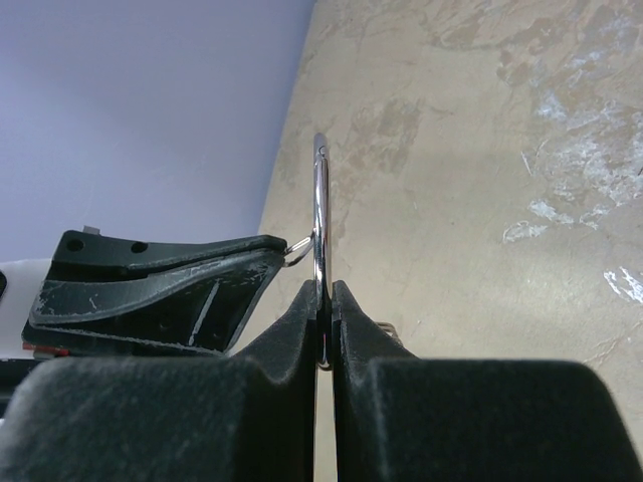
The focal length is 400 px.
The depth of the surface at (76, 275) is 209mm.
The surface at (1, 176) lies at roughly 596mm from the camera.
Of the surface at (362, 336) and the surface at (399, 34), nearest the camera position is the surface at (362, 336).
The surface at (558, 183) lies at roughly 259mm from the camera.
Comparing the surface at (335, 202) with the surface at (561, 344), the object at greater depth is the surface at (335, 202).
From the surface at (335, 202) to the surface at (561, 344) it is 329mm.
A straight line from the surface at (362, 336) to the surface at (399, 34) would be 455mm long.
